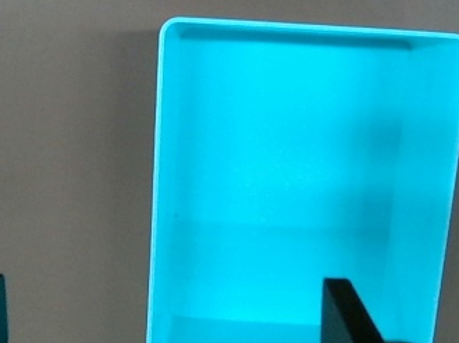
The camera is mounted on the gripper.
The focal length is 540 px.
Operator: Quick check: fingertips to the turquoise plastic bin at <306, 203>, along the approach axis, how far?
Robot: Approximately 35.9 cm
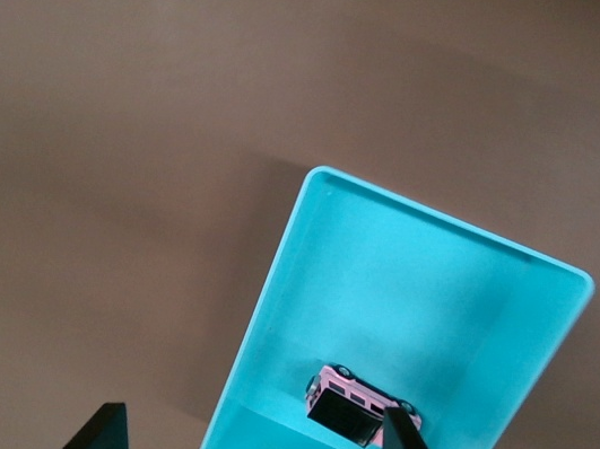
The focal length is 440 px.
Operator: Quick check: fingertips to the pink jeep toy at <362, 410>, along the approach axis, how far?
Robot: Approximately 26.8 cm
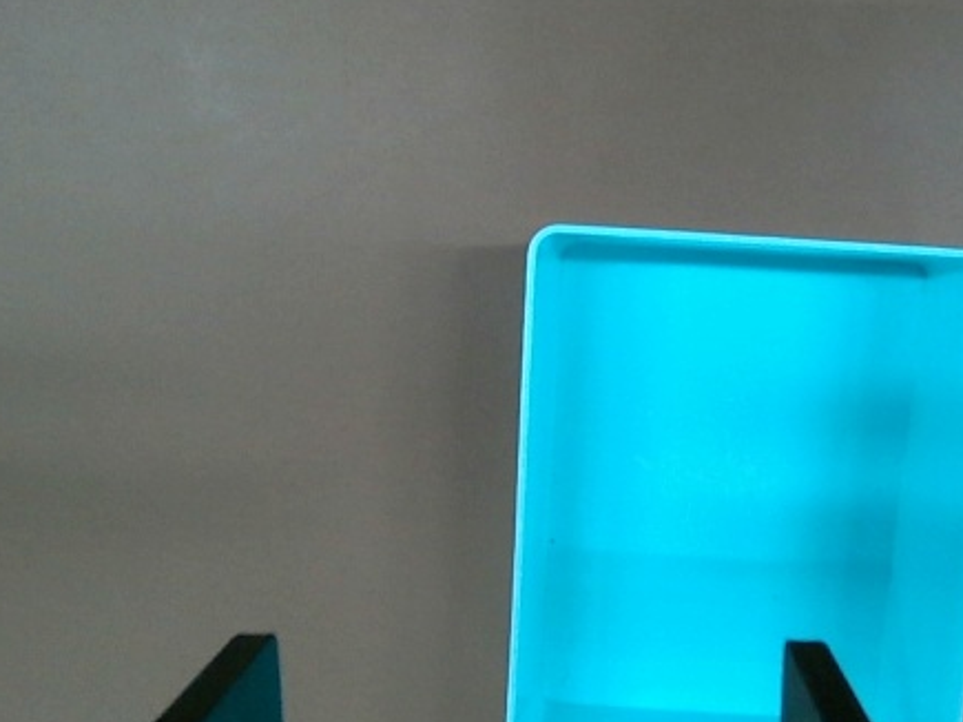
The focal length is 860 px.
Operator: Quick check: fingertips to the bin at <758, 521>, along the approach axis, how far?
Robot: Approximately 36.0 cm
